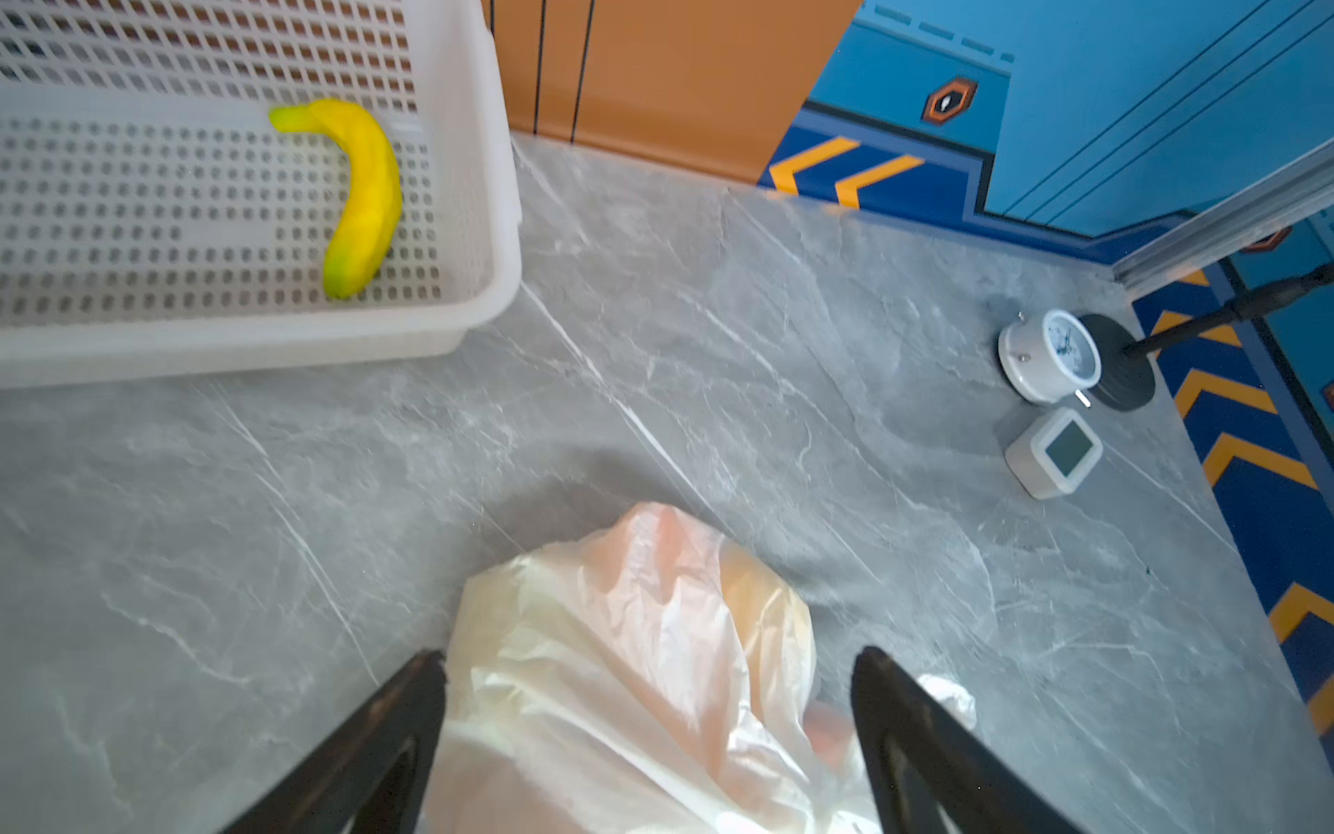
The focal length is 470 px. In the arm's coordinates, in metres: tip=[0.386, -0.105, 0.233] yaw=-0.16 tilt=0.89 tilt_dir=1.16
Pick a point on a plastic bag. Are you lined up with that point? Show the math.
Plastic bag: at (632, 714)
Going straight down, the gripper lands at: (558, 641)
Offset right in the image ≈ 0.030 m
Offset up in the image ≈ -0.025 m
Image right, in the arm's axes = (cos(yaw), sin(yaw)) = (cos(-0.16), sin(-0.16)) = (0.987, -0.159)
Image up, in the arm's axes = (-sin(yaw), cos(yaw)) = (0.159, 0.987)
Move = offset right * image right + offset up * image up = 0.030 * (0.987, -0.159) + (-0.025) * (0.159, 0.987) = (0.026, -0.029) m
Goal = tip + move = (0.386, -0.105) + (0.026, -0.029) = (0.412, -0.134) m
Distance to move = sqrt(0.026^2 + (-0.029)^2) = 0.039 m
Lined up (within 0.02 m)? 0.039 >= 0.02, so no
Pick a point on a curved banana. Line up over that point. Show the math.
Curved banana: at (331, 117)
Going straight down, the gripper lands at: (558, 641)
Offset right in the image ≈ -0.175 m
Offset up in the image ≈ 0.318 m
Image right, in the arm's axes = (cos(yaw), sin(yaw)) = (cos(-0.16), sin(-0.16)) = (0.987, -0.159)
Image up, in the arm's axes = (-sin(yaw), cos(yaw)) = (0.159, 0.987)
Move = offset right * image right + offset up * image up = -0.175 * (0.987, -0.159) + 0.318 * (0.159, 0.987) = (-0.122, 0.342) m
Goal = tip + move = (0.386, -0.105) + (-0.122, 0.342) = (0.264, 0.237) m
Distance to move = sqrt((-0.122)^2 + 0.342^2) = 0.363 m
Lined up already (within 0.02 m)? 0.363 >= 0.02, so no
